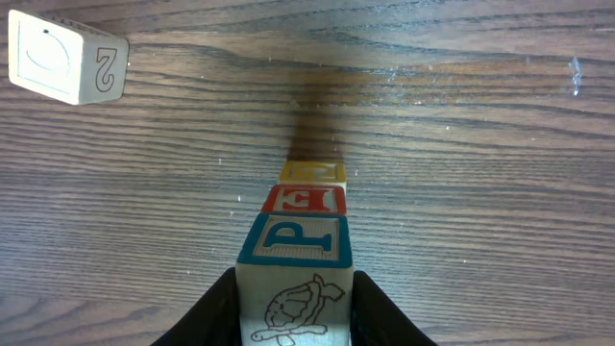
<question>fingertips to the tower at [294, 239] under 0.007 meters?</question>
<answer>no</answer>
